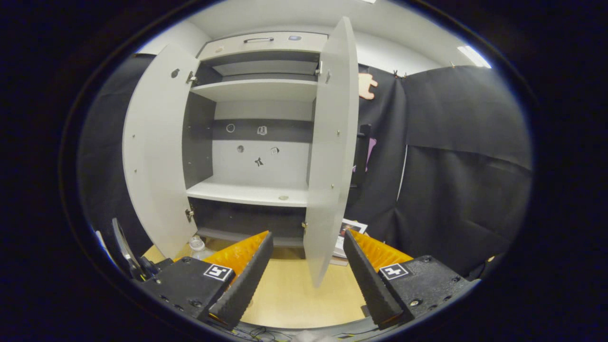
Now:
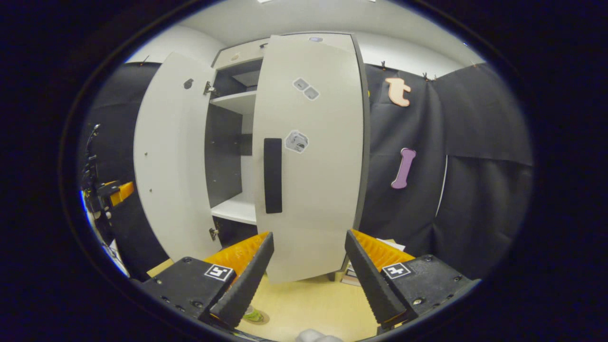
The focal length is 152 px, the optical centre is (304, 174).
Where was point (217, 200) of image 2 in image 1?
[191, 181]
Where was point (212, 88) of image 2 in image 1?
[193, 77]
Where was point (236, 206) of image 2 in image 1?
[211, 188]
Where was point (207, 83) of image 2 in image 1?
[190, 73]
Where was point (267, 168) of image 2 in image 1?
moved
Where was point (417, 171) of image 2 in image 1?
[377, 158]
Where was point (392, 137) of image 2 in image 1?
hidden
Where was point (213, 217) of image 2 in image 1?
[188, 198]
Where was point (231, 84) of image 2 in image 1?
[210, 74]
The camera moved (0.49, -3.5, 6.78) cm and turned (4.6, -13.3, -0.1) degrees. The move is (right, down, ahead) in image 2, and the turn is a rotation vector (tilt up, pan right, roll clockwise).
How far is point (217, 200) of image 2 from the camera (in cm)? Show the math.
Match in image 1: (191, 181)
Lens distortion: too large to triangulate
Estimated depth ≈ 51.2 cm
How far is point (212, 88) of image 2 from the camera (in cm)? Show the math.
Match in image 1: (193, 77)
Lens distortion: too large to triangulate
Estimated depth ≈ 37.2 cm
